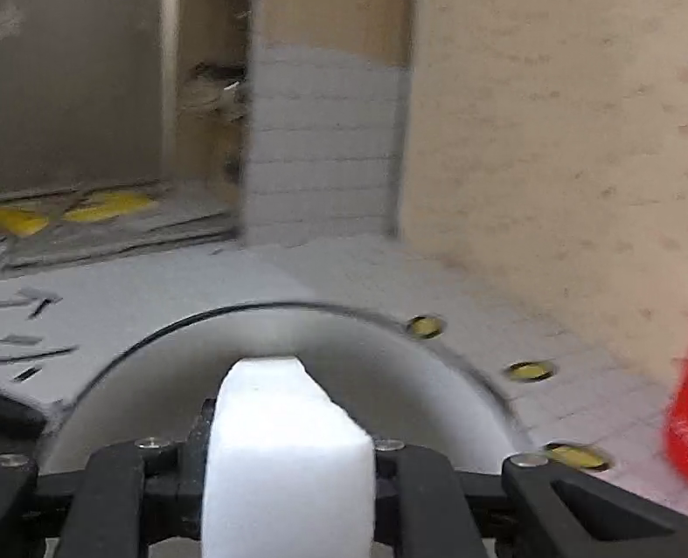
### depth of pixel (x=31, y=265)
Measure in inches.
16.7 in.

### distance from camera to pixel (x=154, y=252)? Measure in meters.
0.480 m.

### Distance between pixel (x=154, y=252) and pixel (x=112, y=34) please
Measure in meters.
0.267 m.

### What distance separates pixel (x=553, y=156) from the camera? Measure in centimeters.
41.0 cm.

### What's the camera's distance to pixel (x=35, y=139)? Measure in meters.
0.586 m.

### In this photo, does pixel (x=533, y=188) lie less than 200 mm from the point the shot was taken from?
No.

